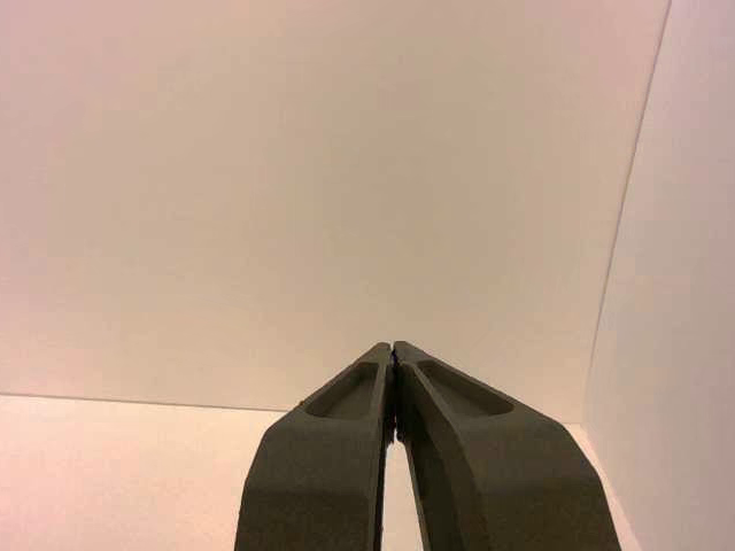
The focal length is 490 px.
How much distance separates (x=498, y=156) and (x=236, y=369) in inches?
15.77

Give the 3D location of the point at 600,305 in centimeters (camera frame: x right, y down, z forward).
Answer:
(27.0, 3.5, 56.8)

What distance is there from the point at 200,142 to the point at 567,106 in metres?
0.377

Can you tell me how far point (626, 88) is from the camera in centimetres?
48.6

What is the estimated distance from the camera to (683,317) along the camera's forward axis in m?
0.438

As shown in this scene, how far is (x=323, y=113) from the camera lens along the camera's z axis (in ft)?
1.613

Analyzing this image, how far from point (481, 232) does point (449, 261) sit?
0.047m

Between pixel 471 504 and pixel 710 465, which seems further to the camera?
pixel 710 465

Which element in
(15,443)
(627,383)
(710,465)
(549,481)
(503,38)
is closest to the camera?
(549,481)

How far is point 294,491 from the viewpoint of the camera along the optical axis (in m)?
0.070

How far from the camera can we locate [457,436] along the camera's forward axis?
8.0cm

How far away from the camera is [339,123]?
19.49 inches

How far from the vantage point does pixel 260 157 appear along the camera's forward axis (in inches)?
20.15

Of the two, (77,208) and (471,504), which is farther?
(77,208)

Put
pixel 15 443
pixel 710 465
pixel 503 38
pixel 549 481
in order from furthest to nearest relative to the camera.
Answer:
pixel 15 443 > pixel 503 38 > pixel 710 465 > pixel 549 481

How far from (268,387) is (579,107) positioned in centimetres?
47.9

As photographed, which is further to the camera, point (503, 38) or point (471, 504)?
point (503, 38)

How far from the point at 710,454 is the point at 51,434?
709 mm

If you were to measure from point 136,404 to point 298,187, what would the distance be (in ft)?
1.216

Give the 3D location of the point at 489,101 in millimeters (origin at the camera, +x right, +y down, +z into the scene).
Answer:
(122, -174, 489)

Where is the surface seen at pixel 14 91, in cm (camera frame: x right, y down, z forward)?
(-36.3, -19.0, 49.4)

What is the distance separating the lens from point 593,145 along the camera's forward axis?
0.504 metres

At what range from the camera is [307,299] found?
1.875 feet
